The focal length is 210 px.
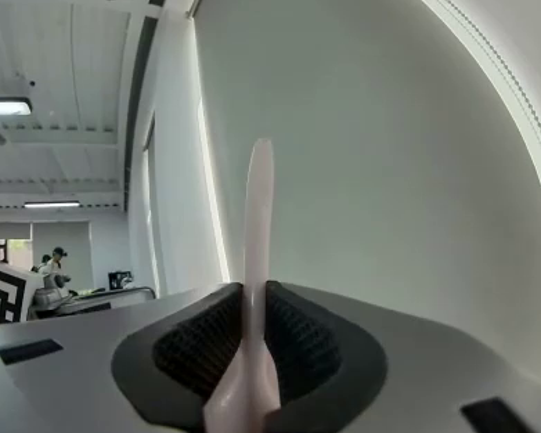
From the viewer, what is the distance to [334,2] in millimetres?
283

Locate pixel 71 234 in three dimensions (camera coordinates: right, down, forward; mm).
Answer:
(-4949, 672, 4048)

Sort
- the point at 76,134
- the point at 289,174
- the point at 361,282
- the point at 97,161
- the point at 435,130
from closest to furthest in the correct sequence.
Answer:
the point at 435,130
the point at 361,282
the point at 289,174
the point at 76,134
the point at 97,161

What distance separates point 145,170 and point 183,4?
5.926ft

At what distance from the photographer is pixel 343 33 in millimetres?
291

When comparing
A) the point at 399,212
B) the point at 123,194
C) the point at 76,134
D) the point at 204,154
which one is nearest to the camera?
the point at 399,212

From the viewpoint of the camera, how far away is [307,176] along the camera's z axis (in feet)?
1.36

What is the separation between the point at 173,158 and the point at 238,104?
1.148 feet

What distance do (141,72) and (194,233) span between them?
186.6 centimetres

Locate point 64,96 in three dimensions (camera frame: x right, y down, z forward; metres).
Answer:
(-2.277, -1.231, 1.439)

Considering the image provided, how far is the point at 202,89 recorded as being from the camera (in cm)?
82.0

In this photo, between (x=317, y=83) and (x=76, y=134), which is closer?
(x=317, y=83)

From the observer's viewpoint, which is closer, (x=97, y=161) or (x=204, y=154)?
(x=204, y=154)

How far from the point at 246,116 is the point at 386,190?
44.1cm

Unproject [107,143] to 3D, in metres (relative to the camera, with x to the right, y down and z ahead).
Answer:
(-2.256, -0.940, 2.287)

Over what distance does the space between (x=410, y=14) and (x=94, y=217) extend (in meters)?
6.22

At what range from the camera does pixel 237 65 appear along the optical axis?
1.904 ft

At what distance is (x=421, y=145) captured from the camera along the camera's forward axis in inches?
9.75

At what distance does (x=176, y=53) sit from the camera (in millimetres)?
846

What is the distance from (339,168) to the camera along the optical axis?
1.166 ft

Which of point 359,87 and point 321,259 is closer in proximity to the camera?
point 359,87

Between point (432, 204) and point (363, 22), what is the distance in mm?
320

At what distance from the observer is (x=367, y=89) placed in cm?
28.8
